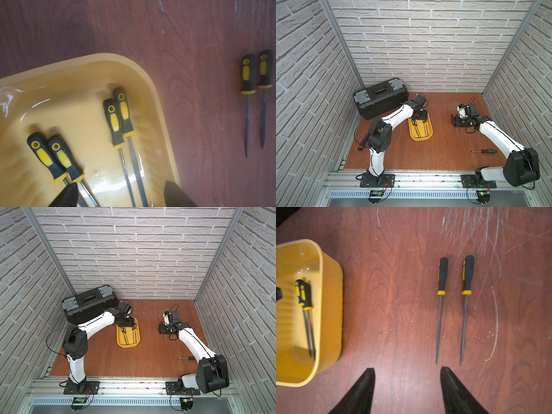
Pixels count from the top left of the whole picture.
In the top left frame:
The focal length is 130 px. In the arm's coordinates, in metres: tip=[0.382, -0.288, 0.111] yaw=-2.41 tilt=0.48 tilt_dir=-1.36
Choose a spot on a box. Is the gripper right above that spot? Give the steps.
Box: at (99, 57)
Where the gripper would land: (105, 145)
Gap right in the picture ≈ -0.012 m
Gap up in the picture ≈ 0.091 m
Picture right, in the arm's axes = (cos(yaw), sin(yaw)) = (cos(-2.41), sin(-2.41)) = (-0.744, -0.668)
Picture up, in the arm's axes = (-sin(yaw), cos(yaw)) = (0.668, -0.744)
Move = gap right · picture right + gap up · picture up = -0.012 · (-0.744, -0.668) + 0.091 · (0.668, -0.744) = (0.070, -0.060) m
New position = tip + move = (0.382, -0.288) + (0.070, -0.060) = (0.452, -0.348) m
Length of the move = √(0.070² + (-0.060)²) = 0.092 m
Lined up (within 0.02 m)? 0.092 ≥ 0.02, so no
